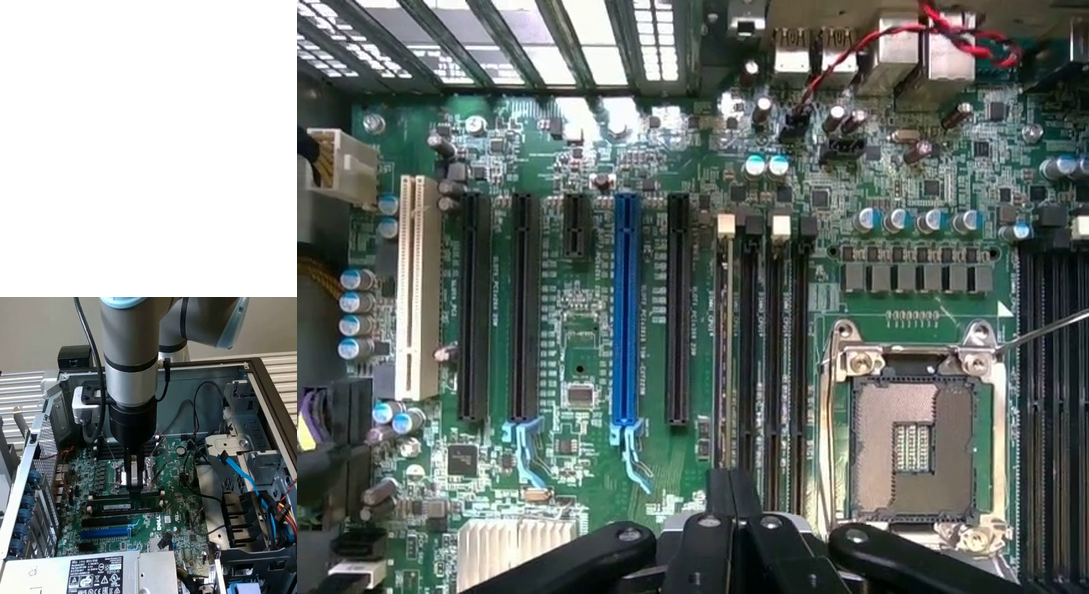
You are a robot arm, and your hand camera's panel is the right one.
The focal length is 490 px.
sensor-to-surface at (1061, 373) distance: 7.7 inches
the bare metal-framed processor socket at (913, 434) range from camera: 7.7 inches
the surface at (950, 517) distance from viewpoint: 7.7 inches
Distance (the bare metal-framed processor socket at (913, 434), the surface at (1061, 373)): 2.6 inches
the surface at (616, 175) depth value: 7.9 inches
camera range to the surface at (889, 501): 7.7 inches
